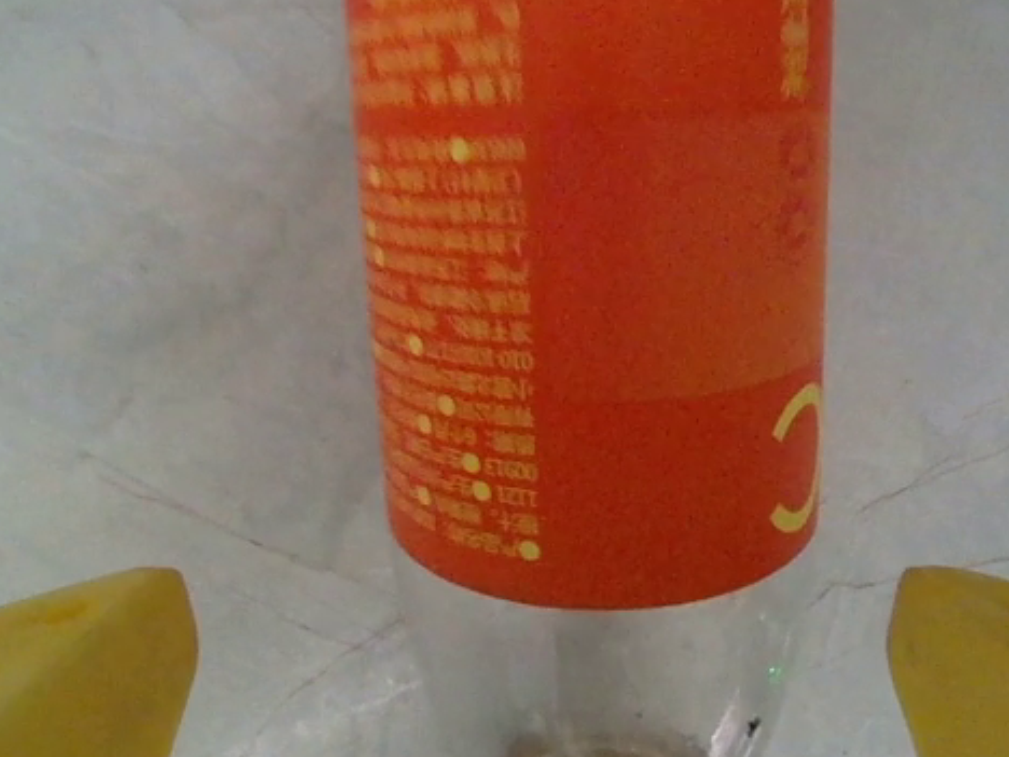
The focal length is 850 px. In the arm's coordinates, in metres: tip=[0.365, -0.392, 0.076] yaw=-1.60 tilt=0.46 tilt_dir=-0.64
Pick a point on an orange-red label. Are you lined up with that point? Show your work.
Orange-red label: pixel (591, 223)
Spot straight below the gripper: (542, 612)
Offset right in the picture ≈ 0.003 m
Offset up in the picture ≈ 0.043 m
Picture right, in the arm's axes = (cos(yaw), sin(yaw)) = (cos(-1.60), sin(-1.60)) = (-0.029, -1.000)
Picture up, in the arm's axes = (-sin(yaw), cos(yaw)) = (1.000, -0.029)
Move = offset right * picture right + offset up * picture up = 0.003 * (-0.029, -1.000) + 0.043 * (1.000, -0.029) = (0.043, -0.004) m
New position = tip + move = (0.365, -0.392) + (0.043, -0.004) = (0.408, -0.396) m
Length of the move = sqrt(0.043^2 + (-0.004)^2) = 0.043 m
Lined up (within 0.02 m)? 0.043 >= 0.02, so no
